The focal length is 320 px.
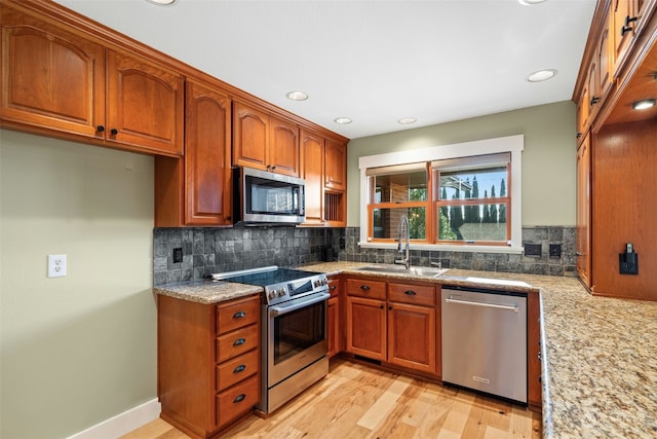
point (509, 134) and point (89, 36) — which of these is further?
point (509, 134)

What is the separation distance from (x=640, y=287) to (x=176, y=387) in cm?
292

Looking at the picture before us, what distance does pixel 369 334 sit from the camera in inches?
117

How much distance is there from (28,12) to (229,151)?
1236mm

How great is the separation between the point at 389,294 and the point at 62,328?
2296mm

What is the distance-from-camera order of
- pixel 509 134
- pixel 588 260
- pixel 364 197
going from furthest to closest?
pixel 364 197 > pixel 509 134 > pixel 588 260

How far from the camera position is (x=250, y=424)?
7.05ft

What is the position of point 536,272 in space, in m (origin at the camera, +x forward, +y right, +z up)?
(2.79, 1.81, -0.46)

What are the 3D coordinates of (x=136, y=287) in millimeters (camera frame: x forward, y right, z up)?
(2152, -1292, -455)

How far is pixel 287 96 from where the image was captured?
103 inches

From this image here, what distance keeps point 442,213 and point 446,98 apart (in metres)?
1.20

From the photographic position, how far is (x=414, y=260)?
3.38 metres

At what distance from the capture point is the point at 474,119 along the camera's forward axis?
10.1ft

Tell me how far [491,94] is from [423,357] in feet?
7.24

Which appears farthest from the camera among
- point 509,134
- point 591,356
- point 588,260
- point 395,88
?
point 509,134

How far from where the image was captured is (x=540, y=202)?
280 cm

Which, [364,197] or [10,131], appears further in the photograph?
[364,197]

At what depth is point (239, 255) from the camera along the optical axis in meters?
2.87

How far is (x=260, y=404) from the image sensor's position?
2.23m

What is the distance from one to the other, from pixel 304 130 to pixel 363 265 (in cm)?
156

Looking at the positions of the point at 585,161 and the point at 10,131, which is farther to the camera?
the point at 585,161

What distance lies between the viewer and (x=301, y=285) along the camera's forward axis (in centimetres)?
248

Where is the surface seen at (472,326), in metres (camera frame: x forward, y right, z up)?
(2.45, 1.10, -0.82)
